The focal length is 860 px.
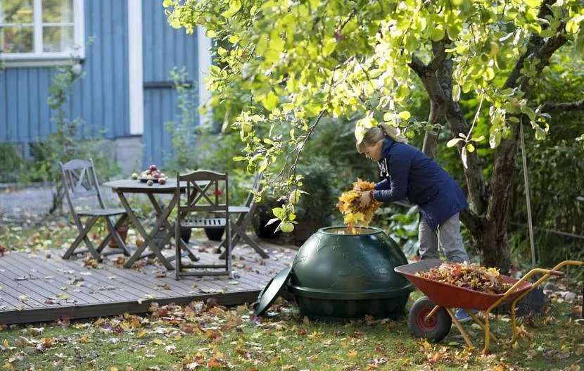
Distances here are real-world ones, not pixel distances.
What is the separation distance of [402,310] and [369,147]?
1420 mm

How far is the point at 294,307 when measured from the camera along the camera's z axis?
24.7 feet

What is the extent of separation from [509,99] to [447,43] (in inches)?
92.0

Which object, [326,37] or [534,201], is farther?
[534,201]

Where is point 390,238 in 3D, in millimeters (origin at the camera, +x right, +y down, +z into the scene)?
(848, 453, 7363)

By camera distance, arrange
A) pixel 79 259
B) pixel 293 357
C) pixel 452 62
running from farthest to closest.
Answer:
pixel 79 259 → pixel 452 62 → pixel 293 357

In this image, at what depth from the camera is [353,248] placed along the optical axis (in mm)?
6965

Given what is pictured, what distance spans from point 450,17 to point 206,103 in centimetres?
125

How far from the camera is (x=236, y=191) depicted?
11672mm

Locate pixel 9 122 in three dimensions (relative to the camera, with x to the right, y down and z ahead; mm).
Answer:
(-4946, -1109, 15023)

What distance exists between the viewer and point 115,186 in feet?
28.0

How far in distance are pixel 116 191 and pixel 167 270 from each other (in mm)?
938

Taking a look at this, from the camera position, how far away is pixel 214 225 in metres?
8.23

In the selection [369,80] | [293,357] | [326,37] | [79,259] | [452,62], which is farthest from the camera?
[79,259]

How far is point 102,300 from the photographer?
23.8 ft

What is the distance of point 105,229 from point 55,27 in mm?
5523

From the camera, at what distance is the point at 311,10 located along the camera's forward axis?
12.1 feet

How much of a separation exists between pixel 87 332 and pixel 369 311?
2236 millimetres

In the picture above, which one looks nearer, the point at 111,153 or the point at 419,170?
the point at 419,170

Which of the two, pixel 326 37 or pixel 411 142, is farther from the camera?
pixel 411 142

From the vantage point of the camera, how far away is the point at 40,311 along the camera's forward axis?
687cm

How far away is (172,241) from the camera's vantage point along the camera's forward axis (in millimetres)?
10000

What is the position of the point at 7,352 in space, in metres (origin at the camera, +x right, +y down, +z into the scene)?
(-2.00, 1.17, 6.04)
